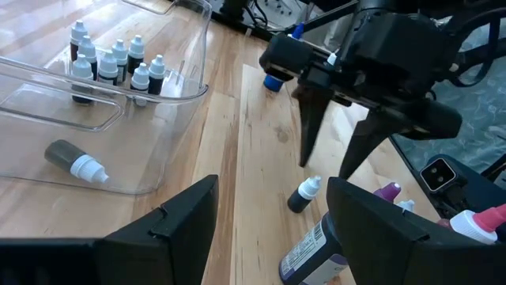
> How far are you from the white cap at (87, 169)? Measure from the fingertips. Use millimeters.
159
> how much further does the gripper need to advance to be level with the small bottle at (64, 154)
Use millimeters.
80
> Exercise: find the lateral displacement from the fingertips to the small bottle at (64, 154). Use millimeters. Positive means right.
-155
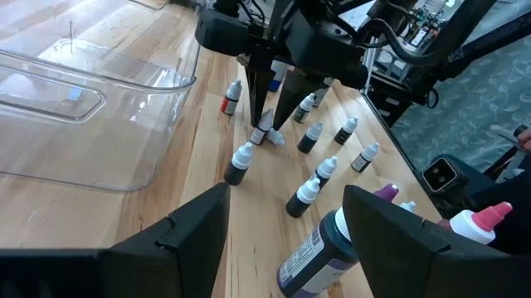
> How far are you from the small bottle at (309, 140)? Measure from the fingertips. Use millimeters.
250
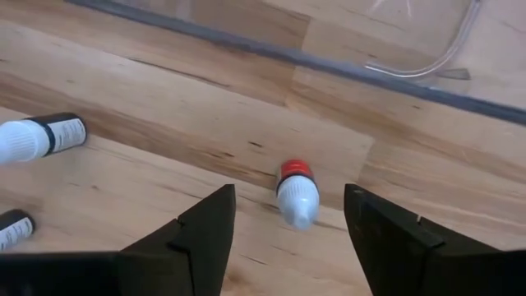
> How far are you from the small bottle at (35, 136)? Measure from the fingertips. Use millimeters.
112
